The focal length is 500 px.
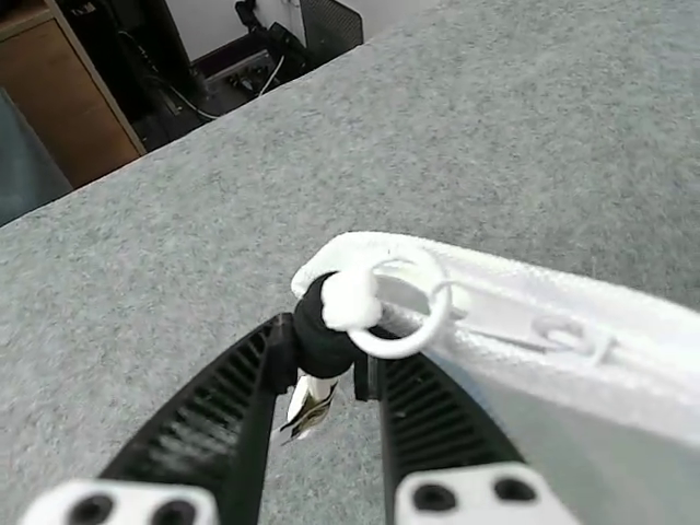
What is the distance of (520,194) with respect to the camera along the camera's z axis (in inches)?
14.32

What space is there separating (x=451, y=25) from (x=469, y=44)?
0.034 metres

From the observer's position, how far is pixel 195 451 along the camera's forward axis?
86 mm

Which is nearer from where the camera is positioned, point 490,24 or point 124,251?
point 124,251

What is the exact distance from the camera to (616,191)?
354 millimetres

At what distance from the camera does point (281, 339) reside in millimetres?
119

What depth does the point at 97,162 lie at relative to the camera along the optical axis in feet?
3.716

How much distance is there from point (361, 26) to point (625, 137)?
91.3 cm

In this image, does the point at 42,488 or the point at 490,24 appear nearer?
the point at 42,488

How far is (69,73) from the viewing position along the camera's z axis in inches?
39.69

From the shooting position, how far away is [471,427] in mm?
92

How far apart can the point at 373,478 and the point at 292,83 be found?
0.349 m

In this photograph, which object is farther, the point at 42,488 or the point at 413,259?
the point at 42,488

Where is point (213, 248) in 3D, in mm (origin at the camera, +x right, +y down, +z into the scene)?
(-94, -6, 375)

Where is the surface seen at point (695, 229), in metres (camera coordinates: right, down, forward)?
(0.236, -0.019, 0.330)

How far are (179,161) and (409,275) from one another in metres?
0.354

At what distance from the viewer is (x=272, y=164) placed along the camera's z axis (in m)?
0.414

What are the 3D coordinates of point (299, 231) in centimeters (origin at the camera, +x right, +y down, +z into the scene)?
(-2.9, -1.9, 37.3)

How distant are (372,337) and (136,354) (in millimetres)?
267

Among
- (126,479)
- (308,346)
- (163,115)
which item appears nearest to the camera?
(126,479)

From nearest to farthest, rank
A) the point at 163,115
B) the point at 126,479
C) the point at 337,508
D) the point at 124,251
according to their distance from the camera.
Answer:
the point at 126,479
the point at 337,508
the point at 124,251
the point at 163,115

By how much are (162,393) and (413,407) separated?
0.260 m

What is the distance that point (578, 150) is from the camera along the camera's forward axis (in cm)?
37.8
